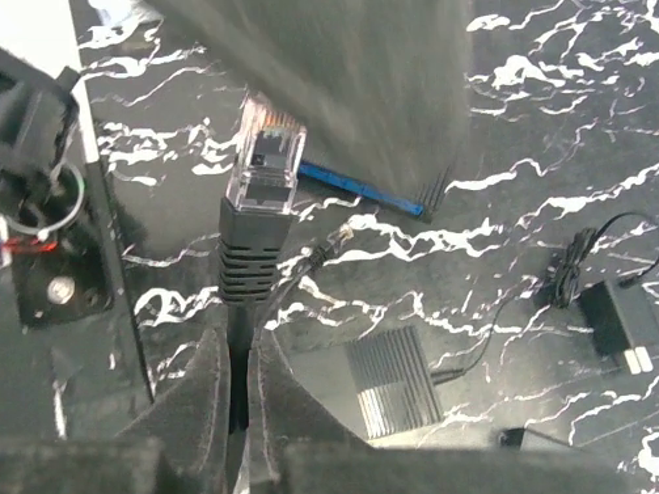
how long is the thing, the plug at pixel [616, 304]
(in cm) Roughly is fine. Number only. 7
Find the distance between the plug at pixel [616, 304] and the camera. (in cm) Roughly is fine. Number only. 38
